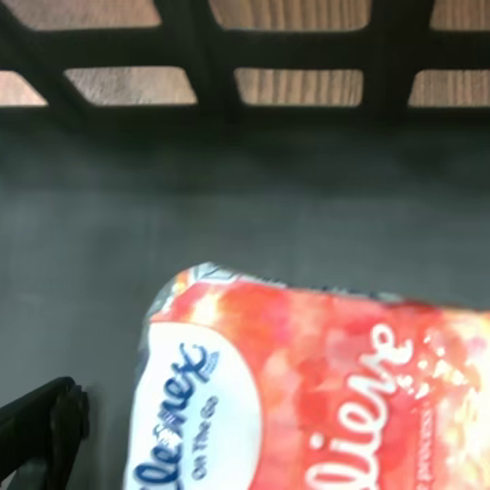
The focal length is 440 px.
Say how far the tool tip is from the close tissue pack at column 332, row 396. 22mm
